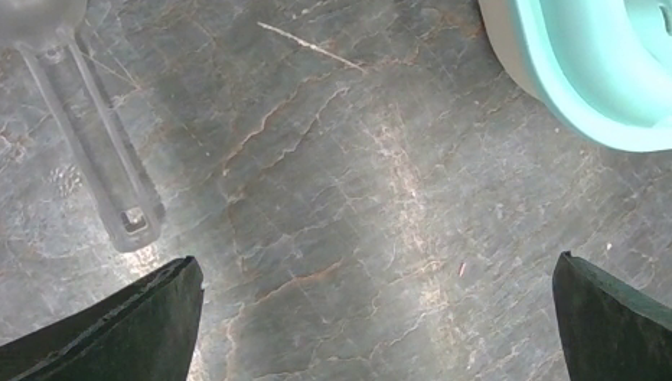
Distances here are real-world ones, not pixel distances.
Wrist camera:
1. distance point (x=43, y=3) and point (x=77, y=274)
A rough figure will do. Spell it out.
Fifteen centimetres
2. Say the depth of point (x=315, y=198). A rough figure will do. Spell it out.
Thirty-eight centimetres
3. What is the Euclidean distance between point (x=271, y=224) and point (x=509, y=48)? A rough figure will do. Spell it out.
Eighteen centimetres
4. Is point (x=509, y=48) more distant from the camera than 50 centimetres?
No
